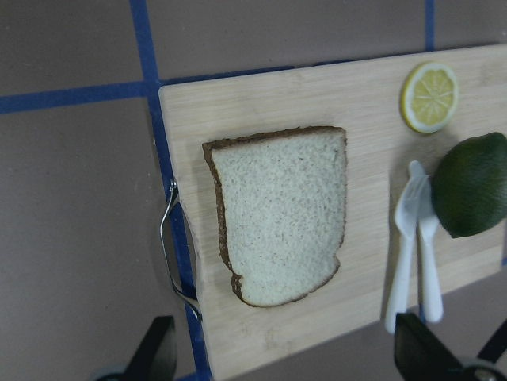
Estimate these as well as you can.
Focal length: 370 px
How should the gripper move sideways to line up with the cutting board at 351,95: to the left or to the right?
Right.
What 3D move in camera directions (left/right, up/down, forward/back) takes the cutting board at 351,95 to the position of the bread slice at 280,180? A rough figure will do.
6 cm to the left, then 7 cm down, then 2 cm back.
